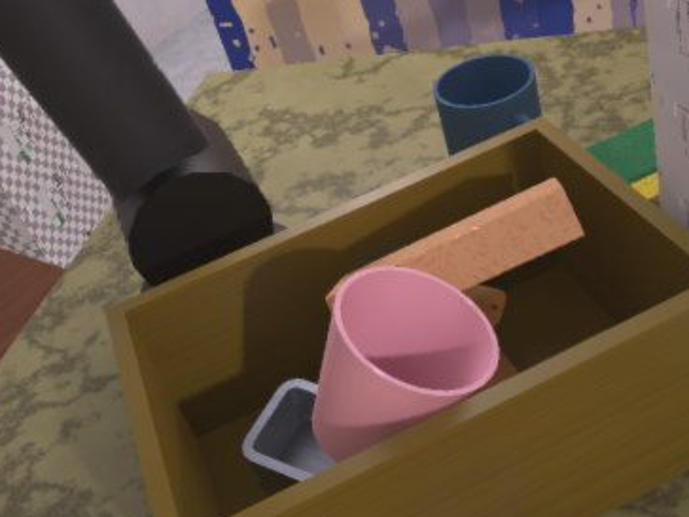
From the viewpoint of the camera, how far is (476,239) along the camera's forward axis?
1.631 feet

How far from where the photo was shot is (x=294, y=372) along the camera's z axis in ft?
2.049

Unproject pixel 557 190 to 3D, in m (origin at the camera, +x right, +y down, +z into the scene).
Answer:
(0.113, -0.036, 0.486)

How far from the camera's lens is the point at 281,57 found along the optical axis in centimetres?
112.3

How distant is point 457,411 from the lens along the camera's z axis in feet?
1.398

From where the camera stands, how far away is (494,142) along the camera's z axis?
58.7cm

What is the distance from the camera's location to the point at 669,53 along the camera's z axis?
43.5 centimetres

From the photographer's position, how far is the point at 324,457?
0.556 metres

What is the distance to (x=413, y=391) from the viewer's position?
42.1cm

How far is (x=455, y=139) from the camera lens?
69.1 centimetres

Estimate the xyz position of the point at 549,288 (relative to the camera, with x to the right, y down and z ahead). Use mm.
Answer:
(143, 21, 642)

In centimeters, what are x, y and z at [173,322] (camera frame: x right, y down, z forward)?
(-10.4, 3.9, 57.1)
